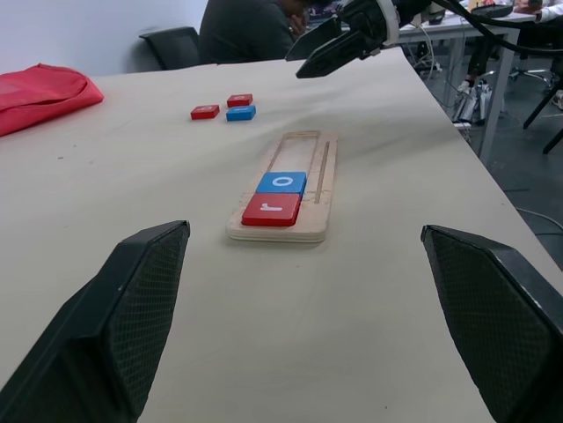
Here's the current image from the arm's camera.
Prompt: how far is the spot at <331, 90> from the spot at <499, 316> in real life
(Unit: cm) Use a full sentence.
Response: The spot at <499, 316> and the spot at <331, 90> sit about 43.8 cm from each other.

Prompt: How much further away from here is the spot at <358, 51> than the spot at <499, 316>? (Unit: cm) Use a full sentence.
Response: From the camera, the spot at <358, 51> is more distant than the spot at <499, 316> by 27.6 cm.

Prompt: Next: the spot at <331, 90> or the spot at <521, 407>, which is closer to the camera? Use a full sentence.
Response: Of the spot at <331, 90> and the spot at <521, 407>, the shallower in depth is the spot at <521, 407>.

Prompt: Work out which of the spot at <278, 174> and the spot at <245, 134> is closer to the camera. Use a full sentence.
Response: Of the spot at <278, 174> and the spot at <245, 134>, the shallower in depth is the spot at <278, 174>.

